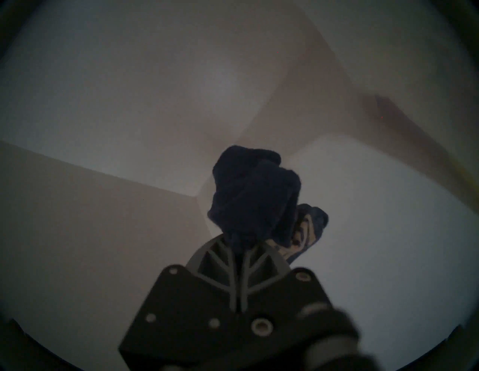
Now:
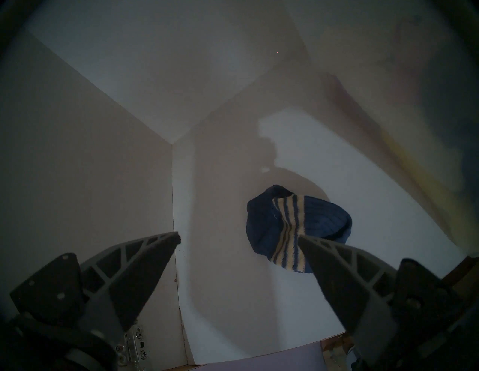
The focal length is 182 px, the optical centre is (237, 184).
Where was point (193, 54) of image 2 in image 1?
[193, 101]
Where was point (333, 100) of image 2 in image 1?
[378, 116]
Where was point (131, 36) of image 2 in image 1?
[116, 104]
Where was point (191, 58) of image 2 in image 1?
[192, 106]
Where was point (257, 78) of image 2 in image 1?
[267, 101]
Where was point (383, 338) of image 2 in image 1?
on the gripper
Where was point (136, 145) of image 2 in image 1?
[166, 220]
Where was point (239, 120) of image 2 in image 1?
hidden
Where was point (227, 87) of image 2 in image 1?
[238, 122]
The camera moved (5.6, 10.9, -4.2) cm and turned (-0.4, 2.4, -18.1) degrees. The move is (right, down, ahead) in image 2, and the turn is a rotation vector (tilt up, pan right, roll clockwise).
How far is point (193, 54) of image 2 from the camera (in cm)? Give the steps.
In image 1: (193, 101)
Lens distortion: too large to triangulate
Estimated depth ≈ 37.4 cm
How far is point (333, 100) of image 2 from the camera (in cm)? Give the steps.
In image 1: (378, 116)
Lens distortion: too large to triangulate
Estimated depth ≈ 29.4 cm
